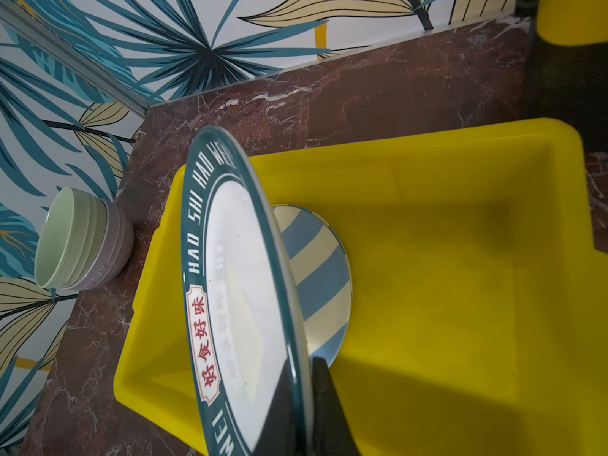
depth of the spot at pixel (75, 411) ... 0.432 metres.
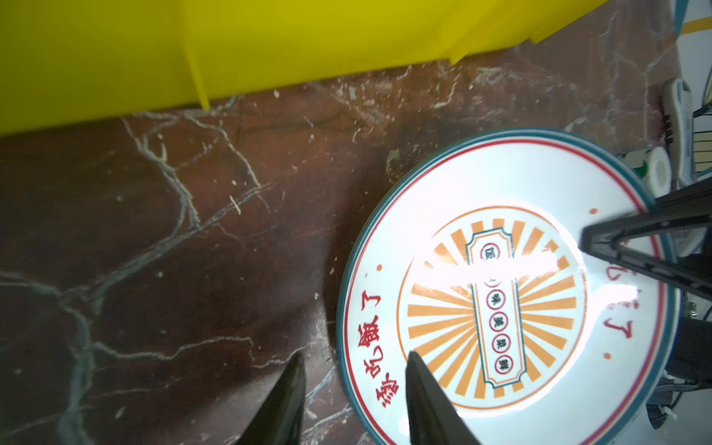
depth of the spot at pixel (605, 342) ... 0.163 metres.
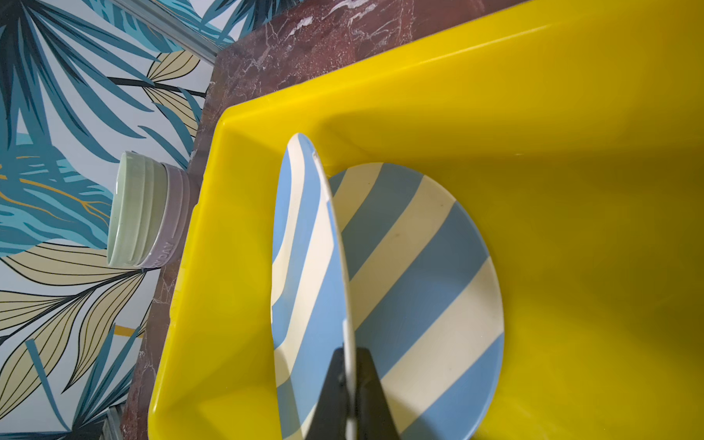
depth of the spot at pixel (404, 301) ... 0.182 metres.
